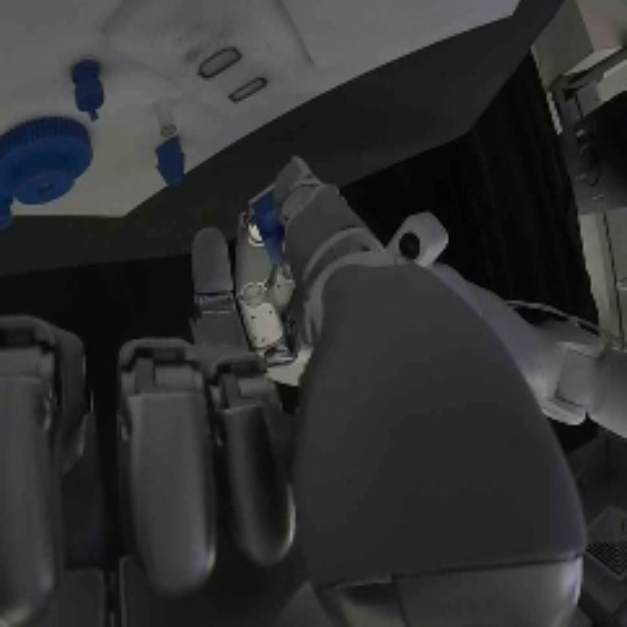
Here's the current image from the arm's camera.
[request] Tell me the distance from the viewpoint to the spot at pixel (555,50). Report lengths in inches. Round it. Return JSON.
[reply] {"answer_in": 39}
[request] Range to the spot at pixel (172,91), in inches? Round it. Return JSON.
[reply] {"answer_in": 7}
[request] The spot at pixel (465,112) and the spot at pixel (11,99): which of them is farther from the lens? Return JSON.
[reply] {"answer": "spot at pixel (465,112)"}
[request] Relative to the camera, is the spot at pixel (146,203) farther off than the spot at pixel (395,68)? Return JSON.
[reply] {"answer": true}
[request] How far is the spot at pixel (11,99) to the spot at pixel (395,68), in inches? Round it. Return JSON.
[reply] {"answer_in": 11}
